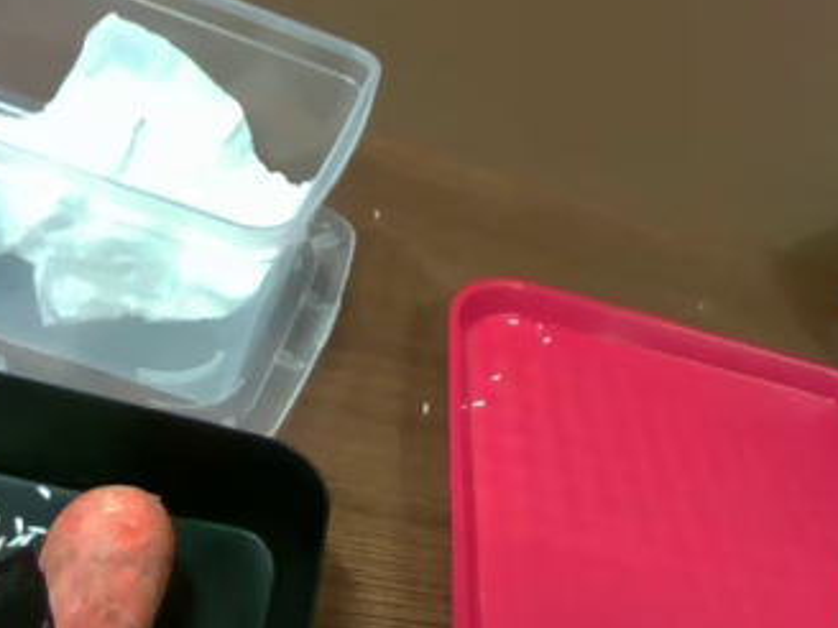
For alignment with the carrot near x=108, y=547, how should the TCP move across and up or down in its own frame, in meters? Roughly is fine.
Left: 0.10 m; down: 0.10 m.
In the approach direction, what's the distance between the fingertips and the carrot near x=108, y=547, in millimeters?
Approx. 112 mm.
